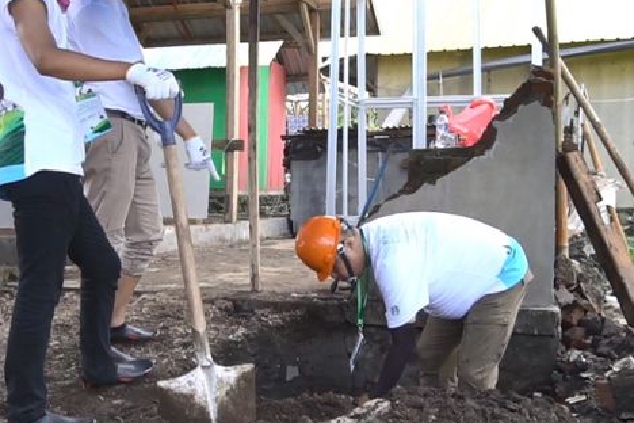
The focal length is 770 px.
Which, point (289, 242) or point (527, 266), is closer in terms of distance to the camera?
point (527, 266)

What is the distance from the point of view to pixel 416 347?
12.8ft

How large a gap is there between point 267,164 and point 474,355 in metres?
11.1

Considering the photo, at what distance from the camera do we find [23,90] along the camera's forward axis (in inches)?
96.4

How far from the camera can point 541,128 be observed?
13.0 ft

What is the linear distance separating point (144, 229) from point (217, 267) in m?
2.33

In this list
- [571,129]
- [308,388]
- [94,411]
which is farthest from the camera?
[571,129]

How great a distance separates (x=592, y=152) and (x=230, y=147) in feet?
9.22

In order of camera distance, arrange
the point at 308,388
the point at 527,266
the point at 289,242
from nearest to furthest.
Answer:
the point at 527,266, the point at 308,388, the point at 289,242

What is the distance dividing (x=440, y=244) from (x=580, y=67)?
8884 millimetres

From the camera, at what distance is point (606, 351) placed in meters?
4.32

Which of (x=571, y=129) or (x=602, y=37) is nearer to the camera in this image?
(x=571, y=129)

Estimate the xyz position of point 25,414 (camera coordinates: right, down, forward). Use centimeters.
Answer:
(-96, 66, 251)

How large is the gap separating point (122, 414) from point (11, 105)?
3.92 feet

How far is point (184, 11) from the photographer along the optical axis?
9.71 meters

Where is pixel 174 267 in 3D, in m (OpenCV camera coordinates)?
(-1.11, 0.44, 5.96)

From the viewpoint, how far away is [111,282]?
295 cm

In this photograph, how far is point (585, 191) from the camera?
15.1 ft

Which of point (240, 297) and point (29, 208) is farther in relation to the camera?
point (240, 297)

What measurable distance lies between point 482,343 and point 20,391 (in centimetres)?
196

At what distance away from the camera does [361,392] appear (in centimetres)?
450

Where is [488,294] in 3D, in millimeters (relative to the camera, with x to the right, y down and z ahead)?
(750, 364, 3439)

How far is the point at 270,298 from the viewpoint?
4.41 metres
